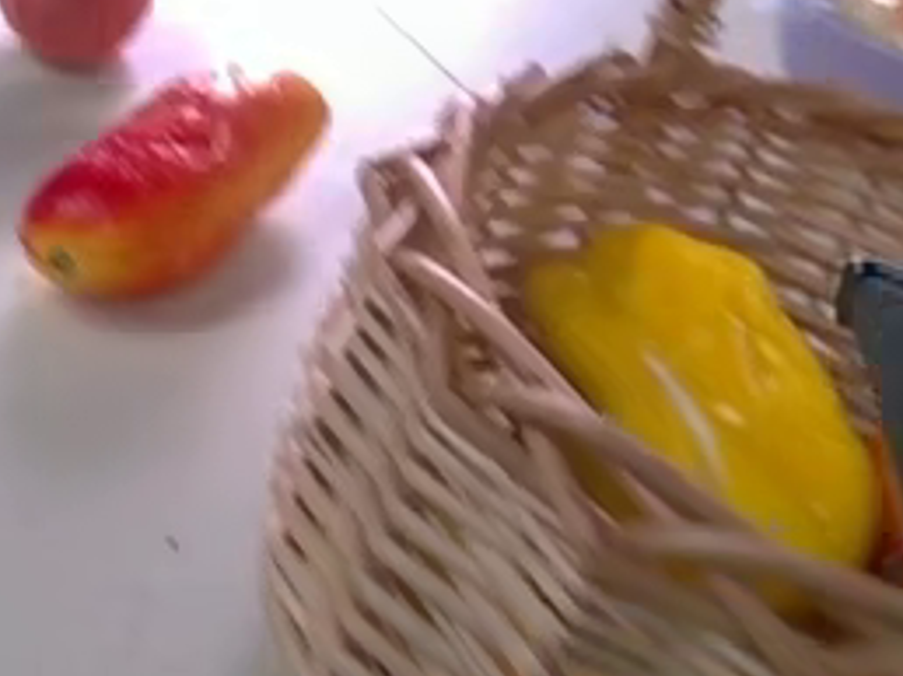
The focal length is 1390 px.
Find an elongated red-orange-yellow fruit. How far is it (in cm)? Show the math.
Pixel: (152, 201)
Edges: (130, 119), (232, 248)
Apparent span = √((232 - 130)² + (248 - 119)²) = 164 px
True span ≈ 4.7 cm
Distance from the camera = focal length × true span / apparent span = 1390 × 4.7 / 164 = 39.8 cm
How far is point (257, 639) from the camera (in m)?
0.295
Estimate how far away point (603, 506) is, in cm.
20.1
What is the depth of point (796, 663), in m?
0.187
